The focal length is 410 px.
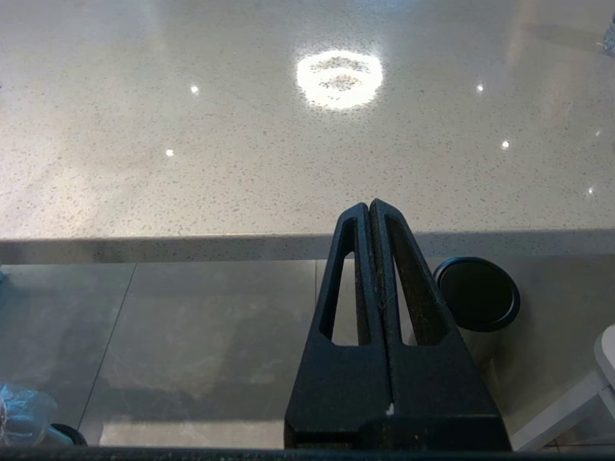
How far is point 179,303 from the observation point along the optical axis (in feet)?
4.096

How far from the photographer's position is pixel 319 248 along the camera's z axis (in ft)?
1.184

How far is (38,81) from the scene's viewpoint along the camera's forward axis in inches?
21.33

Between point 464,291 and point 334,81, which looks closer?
point 334,81

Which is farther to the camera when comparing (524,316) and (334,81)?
(524,316)

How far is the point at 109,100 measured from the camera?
507 mm

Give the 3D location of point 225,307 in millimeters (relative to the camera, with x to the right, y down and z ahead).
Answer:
(-241, 229, 1230)

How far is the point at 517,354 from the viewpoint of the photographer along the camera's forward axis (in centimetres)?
93.2

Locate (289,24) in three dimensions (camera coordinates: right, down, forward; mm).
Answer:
(-28, -316, 631)

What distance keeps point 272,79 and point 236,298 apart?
84.0 centimetres

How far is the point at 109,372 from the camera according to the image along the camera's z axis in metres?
1.124

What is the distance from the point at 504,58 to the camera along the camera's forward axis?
1.776 ft

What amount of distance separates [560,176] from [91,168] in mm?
469

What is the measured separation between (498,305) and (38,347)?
1224 mm

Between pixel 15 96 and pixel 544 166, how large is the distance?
0.617m

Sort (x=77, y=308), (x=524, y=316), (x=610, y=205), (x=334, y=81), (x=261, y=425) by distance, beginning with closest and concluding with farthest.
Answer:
(x=610, y=205) → (x=334, y=81) → (x=524, y=316) → (x=261, y=425) → (x=77, y=308)

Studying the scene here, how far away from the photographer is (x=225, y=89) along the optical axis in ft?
1.685

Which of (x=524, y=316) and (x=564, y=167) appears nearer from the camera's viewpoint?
(x=564, y=167)

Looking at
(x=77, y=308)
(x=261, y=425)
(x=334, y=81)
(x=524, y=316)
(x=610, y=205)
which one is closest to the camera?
(x=610, y=205)

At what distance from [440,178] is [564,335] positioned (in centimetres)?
56.8

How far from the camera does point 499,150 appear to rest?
1.361 feet

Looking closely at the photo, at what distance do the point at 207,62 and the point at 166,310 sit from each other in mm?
862

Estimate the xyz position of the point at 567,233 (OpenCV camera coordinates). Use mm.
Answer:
(230, 3, 346)
